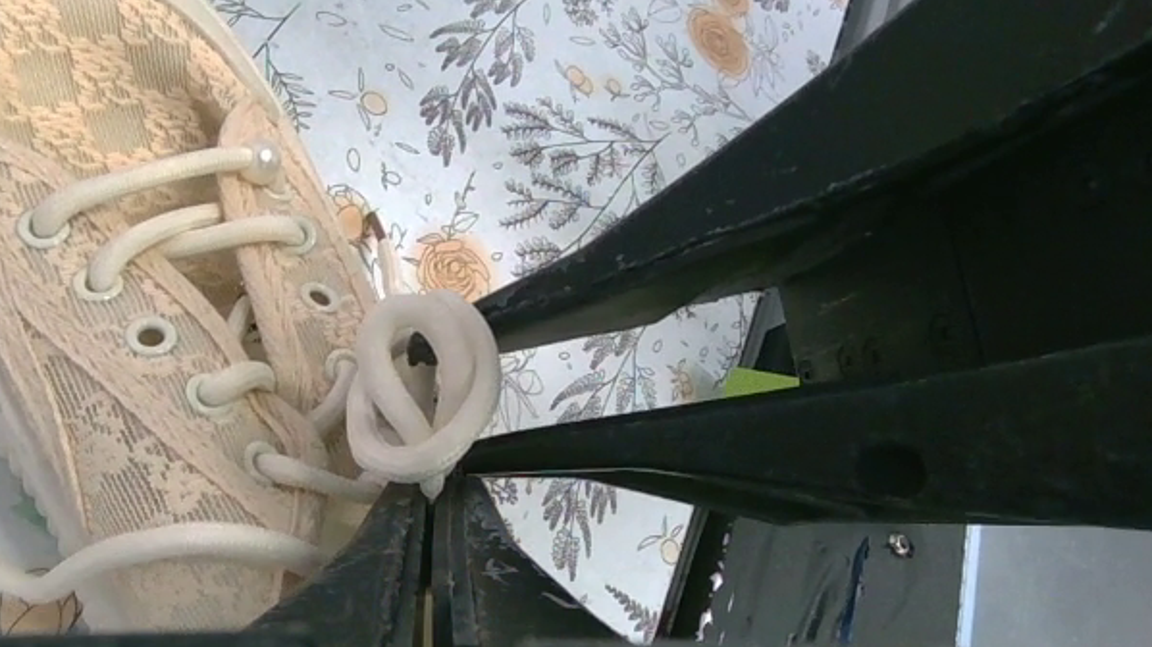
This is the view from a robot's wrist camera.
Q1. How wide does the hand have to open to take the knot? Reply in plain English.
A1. 23 millimeters

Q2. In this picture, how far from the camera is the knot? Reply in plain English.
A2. 128 millimeters.

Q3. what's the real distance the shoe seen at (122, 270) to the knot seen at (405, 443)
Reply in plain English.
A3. The distance is about 69 millimeters.

